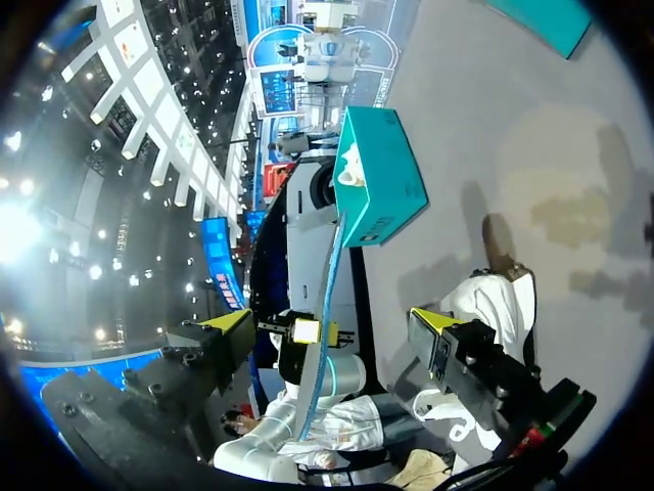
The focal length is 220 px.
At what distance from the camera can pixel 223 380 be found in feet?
0.205

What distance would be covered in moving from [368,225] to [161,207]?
6.001 metres

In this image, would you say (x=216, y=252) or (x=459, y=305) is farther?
(x=216, y=252)

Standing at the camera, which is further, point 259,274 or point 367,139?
point 259,274

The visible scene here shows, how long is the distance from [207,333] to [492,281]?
271 mm

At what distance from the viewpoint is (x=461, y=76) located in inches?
9.62

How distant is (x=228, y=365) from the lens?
2.71 inches

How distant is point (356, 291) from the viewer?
8.807 ft

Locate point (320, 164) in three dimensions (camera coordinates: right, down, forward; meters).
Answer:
(-0.178, -1.093, 3.194)

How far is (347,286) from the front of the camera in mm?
2696

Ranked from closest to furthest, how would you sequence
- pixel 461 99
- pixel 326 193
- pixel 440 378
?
pixel 440 378, pixel 461 99, pixel 326 193

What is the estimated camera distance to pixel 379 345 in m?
0.849

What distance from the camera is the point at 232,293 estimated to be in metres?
5.553

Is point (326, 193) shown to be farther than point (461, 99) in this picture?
Yes

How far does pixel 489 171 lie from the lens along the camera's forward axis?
0.822 ft

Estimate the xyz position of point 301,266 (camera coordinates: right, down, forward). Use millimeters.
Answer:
(-375, 384, 2683)

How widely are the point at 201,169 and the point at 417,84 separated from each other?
693.0 centimetres

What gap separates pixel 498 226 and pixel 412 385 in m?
0.539

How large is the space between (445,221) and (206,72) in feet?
25.809

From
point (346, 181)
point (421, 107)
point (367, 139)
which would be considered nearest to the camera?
point (421, 107)

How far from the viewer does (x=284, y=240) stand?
2847mm

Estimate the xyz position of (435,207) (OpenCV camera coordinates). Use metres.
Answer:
(0.219, -0.060, 0.418)

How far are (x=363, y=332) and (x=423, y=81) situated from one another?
2.653m
